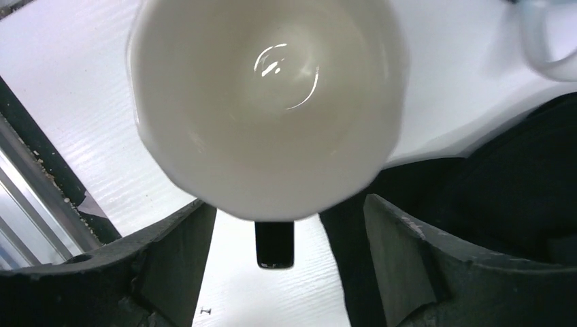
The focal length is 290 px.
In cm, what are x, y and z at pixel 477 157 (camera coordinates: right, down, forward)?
(12.5, -0.5, 19.8)

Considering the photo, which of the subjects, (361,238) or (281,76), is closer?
(281,76)

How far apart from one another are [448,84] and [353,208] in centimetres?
10.9

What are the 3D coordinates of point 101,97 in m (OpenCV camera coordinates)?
(-0.135, -0.047, 0.205)

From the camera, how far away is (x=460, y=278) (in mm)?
66

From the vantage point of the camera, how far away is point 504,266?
0.198ft

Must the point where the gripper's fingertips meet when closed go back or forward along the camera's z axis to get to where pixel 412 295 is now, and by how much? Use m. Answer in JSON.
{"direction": "back", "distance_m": 0.058}

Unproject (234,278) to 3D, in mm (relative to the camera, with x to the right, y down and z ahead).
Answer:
(-51, 99, 255)

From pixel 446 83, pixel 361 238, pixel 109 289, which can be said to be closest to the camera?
pixel 109 289

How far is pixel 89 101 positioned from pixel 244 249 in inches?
6.31

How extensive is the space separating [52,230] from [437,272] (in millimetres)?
293

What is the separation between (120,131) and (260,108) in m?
0.113

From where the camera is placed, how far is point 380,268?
0.124 meters

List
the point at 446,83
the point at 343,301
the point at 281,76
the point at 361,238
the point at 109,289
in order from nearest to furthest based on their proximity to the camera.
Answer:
the point at 109,289
the point at 281,76
the point at 446,83
the point at 361,238
the point at 343,301

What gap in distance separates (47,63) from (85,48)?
0.030 meters

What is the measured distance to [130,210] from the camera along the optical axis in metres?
0.234

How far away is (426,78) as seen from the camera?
0.651 ft

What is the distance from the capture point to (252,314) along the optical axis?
268mm

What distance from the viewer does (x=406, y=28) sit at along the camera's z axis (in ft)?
0.619

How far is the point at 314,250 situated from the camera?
24.5 cm

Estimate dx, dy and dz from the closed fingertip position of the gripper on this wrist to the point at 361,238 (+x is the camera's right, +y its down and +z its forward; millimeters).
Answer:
(54, 37, 75)

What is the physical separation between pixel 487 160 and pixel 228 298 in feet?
0.766

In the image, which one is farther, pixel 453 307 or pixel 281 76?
pixel 281 76

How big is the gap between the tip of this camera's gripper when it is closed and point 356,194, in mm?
86

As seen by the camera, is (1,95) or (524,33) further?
(1,95)

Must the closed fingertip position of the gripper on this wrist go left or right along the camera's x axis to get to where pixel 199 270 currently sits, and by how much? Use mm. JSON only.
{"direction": "left", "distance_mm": 38}

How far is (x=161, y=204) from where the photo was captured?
23.2 cm
